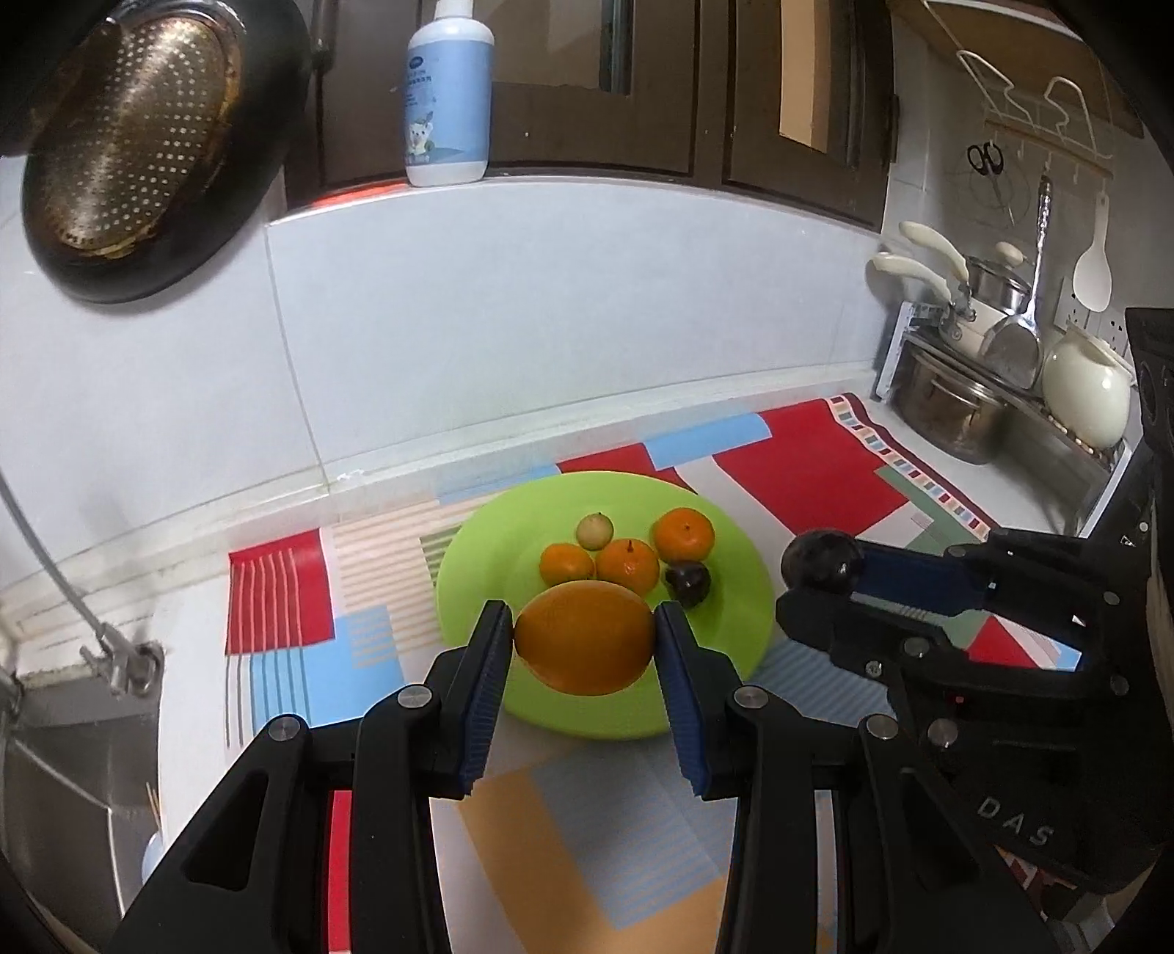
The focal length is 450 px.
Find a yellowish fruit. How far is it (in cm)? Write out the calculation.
Position in the image: (585, 637)
Endpoints: (584, 580), (584, 695)
Size in the image = 695 - 580 = 115 px
Physical size ≈ 3.0 cm
Depth = focal length * physical size / size in the image = 450 * 3.0 / 115 = 11.7 cm
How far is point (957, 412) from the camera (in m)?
0.440
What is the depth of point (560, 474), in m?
0.365
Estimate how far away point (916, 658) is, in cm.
8.1
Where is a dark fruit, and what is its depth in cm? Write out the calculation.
Position in the image: (687, 577)
Endpoints: (674, 563), (704, 600)
Size in the image = sqrt((704 - 674)^2 + (600 - 563)^2) = 48 px
Physical size ≈ 3.1 cm
Depth = focal length * physical size / size in the image = 450 * 3.1 / 48 = 29.1 cm
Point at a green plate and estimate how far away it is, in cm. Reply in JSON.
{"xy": [491, 561], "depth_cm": 30.2}
